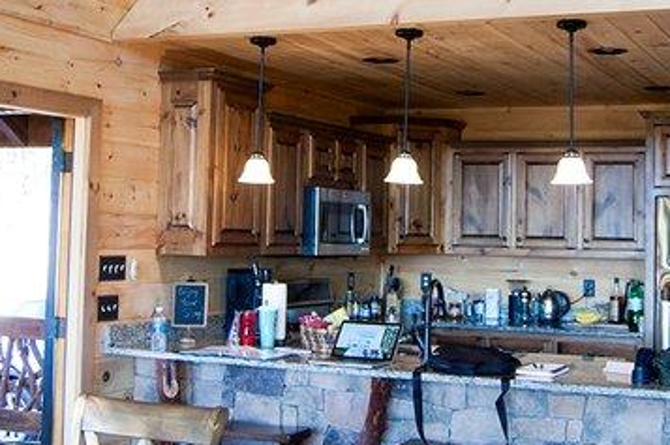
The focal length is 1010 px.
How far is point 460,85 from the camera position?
20.3ft

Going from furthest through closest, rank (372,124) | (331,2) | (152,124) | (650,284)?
(372,124) > (650,284) > (152,124) > (331,2)

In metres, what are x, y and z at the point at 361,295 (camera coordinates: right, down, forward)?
(0.19, 0.54, 7.47)

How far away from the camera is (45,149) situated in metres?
8.40

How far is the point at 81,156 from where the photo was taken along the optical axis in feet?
15.3

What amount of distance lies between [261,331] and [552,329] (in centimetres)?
239

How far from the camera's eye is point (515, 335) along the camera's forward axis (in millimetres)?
6613

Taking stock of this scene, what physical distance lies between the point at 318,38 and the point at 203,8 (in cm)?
58

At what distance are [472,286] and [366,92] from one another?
1739 mm

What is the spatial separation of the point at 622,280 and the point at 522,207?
85 cm

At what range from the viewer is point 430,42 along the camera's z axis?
485cm

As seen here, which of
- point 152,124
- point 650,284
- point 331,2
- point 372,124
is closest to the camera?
point 331,2

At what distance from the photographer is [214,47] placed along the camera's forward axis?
516 centimetres

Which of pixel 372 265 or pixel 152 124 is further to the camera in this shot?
pixel 372 265

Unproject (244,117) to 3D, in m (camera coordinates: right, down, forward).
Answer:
(-0.48, -0.56, 5.41)

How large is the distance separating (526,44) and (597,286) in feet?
9.04

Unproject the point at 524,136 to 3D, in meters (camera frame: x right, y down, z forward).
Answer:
(1.35, -0.61, 7.21)

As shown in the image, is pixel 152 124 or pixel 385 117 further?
pixel 385 117

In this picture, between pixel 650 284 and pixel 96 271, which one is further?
pixel 650 284

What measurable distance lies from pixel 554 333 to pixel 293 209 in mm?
1940

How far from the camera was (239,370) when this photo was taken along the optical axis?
484 cm

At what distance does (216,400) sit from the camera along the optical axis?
16.1 feet

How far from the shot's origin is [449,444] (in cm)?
436
